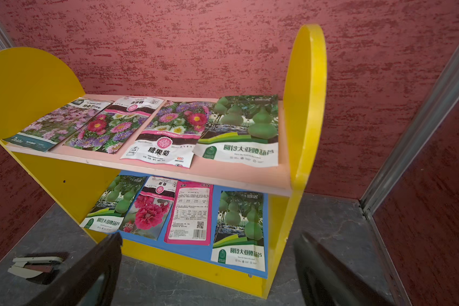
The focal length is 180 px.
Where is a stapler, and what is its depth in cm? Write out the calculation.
Location: (35, 268)
Opposite edges: (7, 270), (57, 270)
Span in the image = 57 − 7 = 50 px
Physical span ≈ 14.5 cm
Distance = focal length × physical span / span in the image = 180 × 14.5 / 50 = 52.2 cm
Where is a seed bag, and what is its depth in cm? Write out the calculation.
Location: (239, 138)
Opposite edges: (204, 131), (277, 131)
Span in the image = 277 − 204 = 73 px
Physical span ≈ 11.5 cm
Distance = focal length × physical span / span in the image = 180 × 11.5 / 73 = 28.4 cm
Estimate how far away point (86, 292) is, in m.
0.072
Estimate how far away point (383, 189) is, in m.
0.553
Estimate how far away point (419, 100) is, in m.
0.422
